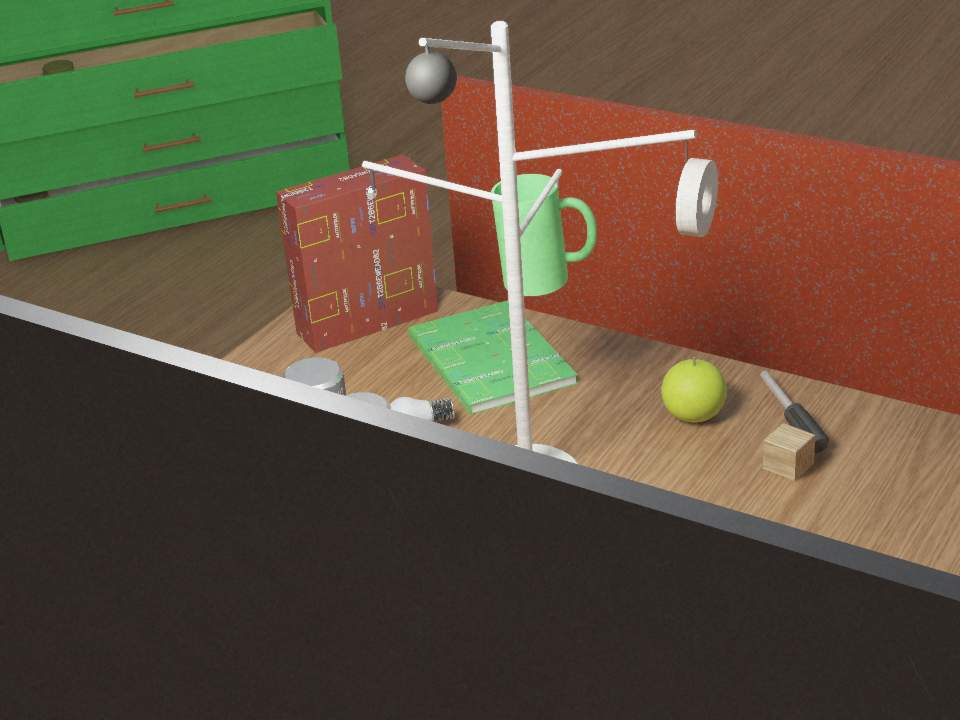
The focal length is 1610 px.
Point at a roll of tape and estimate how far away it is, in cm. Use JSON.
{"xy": [696, 197], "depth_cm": 143.7}
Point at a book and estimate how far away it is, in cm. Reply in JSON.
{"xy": [486, 357], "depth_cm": 193.0}
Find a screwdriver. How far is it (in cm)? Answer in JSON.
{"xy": [797, 414], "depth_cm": 176.7}
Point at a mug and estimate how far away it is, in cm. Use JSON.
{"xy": [542, 235], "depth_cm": 167.2}
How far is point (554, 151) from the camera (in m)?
1.500
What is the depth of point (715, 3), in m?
4.797
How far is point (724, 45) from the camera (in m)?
4.505
